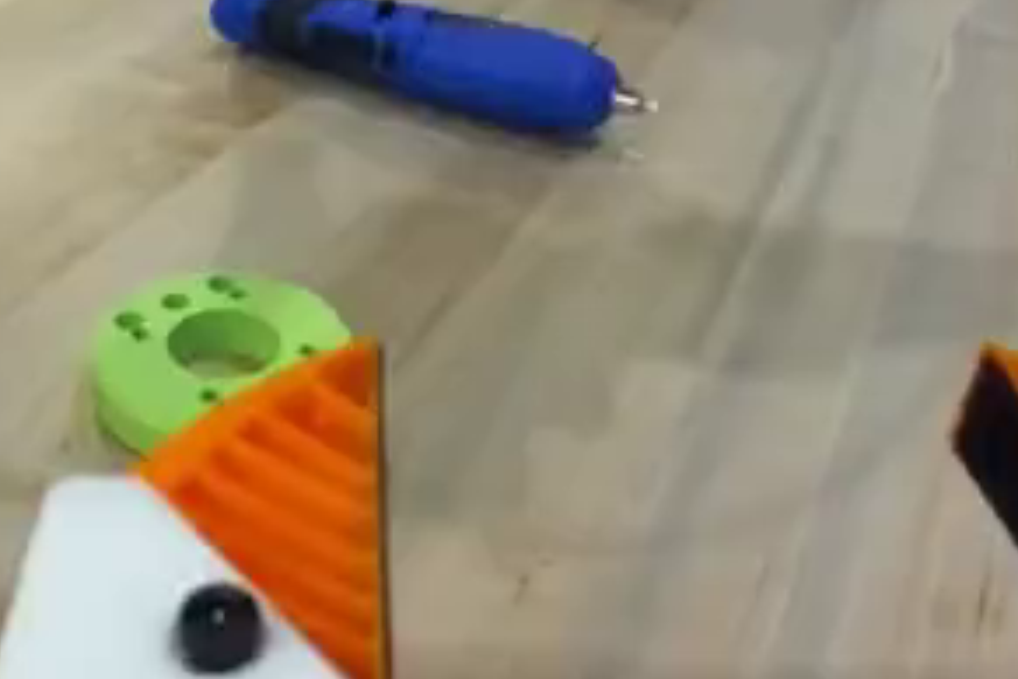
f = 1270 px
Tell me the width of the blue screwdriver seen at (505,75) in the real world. ~0.040 metres.
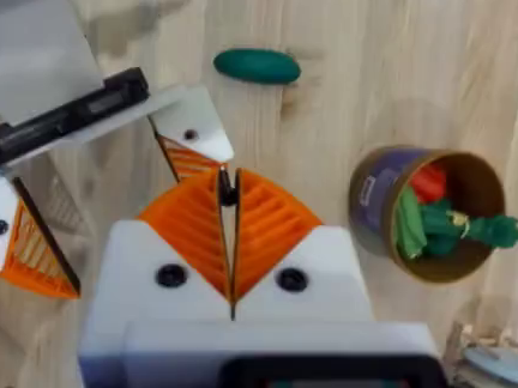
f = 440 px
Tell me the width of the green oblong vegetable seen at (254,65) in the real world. ~0.032 metres.
